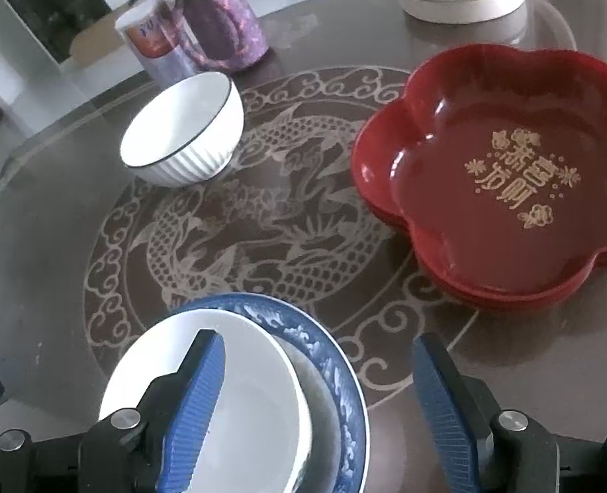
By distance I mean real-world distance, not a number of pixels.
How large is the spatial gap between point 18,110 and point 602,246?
441.8 centimetres

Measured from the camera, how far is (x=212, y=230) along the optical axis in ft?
1.041

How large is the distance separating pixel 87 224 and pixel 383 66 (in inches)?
13.72

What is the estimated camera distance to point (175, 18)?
0.362m

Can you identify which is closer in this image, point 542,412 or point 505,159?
point 542,412

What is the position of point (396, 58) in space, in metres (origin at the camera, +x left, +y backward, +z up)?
(-0.087, -0.347, 0.176)

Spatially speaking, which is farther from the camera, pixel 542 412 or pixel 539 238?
pixel 539 238

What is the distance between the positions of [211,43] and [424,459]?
42.2 cm

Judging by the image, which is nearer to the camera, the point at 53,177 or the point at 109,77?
the point at 53,177

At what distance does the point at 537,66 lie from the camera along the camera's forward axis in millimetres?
214

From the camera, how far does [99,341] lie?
0.305m

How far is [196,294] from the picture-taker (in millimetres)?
290

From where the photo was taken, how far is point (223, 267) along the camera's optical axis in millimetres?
294

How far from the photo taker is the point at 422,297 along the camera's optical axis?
0.224m

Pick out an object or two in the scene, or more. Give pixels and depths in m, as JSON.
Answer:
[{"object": "purple jar", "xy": [217, 15], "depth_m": 0.368}, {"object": "blue-patterned plate", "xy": [339, 465], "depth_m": 0.154}, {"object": "plain white bowl", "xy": [247, 432], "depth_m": 0.170}, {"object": "red flower-shaped plate", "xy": [518, 180], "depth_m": 0.213}]

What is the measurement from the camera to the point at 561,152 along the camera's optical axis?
208mm

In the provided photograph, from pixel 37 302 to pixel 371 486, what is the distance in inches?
15.07

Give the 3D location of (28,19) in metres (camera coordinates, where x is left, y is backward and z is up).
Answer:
(2.371, -2.487, 1.906)
